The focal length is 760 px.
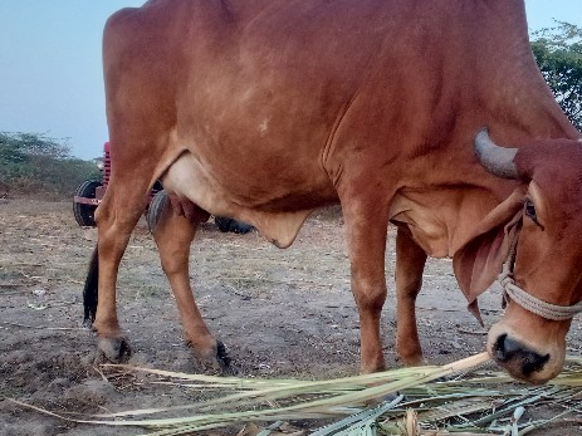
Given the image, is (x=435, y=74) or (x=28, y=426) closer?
(x=28, y=426)

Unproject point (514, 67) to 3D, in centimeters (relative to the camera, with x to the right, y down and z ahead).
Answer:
(100, -67, 344)

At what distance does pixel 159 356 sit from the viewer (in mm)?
4093

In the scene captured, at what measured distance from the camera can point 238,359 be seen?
414 centimetres

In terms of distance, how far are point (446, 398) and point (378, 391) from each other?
35 cm

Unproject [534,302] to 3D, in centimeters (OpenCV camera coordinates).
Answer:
(77, 27, 238)

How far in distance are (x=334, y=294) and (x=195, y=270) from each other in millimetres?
1853

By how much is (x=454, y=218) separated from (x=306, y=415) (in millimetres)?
1285

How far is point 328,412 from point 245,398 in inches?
13.7

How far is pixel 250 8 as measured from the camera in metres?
4.23

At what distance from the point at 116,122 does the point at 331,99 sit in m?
1.44

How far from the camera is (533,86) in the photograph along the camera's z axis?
339 cm

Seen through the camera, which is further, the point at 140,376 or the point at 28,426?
the point at 140,376

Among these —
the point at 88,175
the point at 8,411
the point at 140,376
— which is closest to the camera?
the point at 8,411

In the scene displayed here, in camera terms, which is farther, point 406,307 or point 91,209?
point 91,209

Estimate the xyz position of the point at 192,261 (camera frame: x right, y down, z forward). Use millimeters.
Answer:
(-1103, 499, 8544)

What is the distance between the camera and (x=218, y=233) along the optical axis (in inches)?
484

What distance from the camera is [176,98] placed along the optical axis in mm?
4308

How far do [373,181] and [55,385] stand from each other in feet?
5.55

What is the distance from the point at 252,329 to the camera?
4.89 metres

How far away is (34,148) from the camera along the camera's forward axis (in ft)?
73.5

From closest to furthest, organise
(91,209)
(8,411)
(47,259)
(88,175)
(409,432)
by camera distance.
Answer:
(409,432) < (8,411) < (47,259) < (91,209) < (88,175)

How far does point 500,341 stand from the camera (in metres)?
2.39
